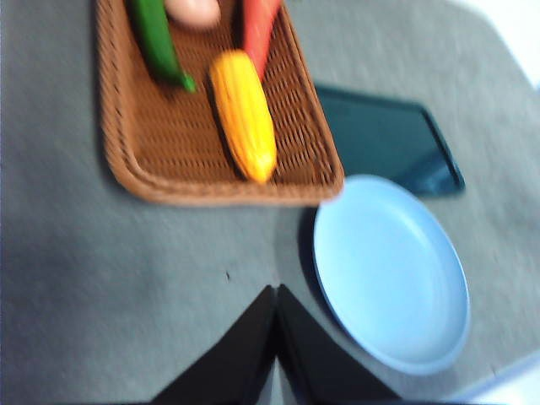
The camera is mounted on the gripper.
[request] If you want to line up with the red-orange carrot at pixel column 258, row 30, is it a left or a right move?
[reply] Left.
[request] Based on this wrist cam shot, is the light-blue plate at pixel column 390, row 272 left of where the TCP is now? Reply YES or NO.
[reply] NO.
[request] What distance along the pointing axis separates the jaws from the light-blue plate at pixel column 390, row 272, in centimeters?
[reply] Approximately 24.9 centimeters.
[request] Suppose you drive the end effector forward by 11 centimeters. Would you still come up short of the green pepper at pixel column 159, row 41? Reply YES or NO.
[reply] YES.
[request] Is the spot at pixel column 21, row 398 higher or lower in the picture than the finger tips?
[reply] Lower.
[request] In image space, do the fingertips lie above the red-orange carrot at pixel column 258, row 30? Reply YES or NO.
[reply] NO.
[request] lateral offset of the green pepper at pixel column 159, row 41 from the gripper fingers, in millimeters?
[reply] Left: 106 millimeters.
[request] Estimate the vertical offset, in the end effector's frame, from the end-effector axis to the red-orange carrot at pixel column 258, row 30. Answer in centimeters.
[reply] Up: 9.9 centimeters.
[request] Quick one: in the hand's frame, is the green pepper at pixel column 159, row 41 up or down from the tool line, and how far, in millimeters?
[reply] Up: 86 millimeters.
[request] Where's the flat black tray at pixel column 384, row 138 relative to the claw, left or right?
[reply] Right.
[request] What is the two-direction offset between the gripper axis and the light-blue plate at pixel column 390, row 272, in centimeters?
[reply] Right: 11.9 centimeters, down: 13.9 centimeters.
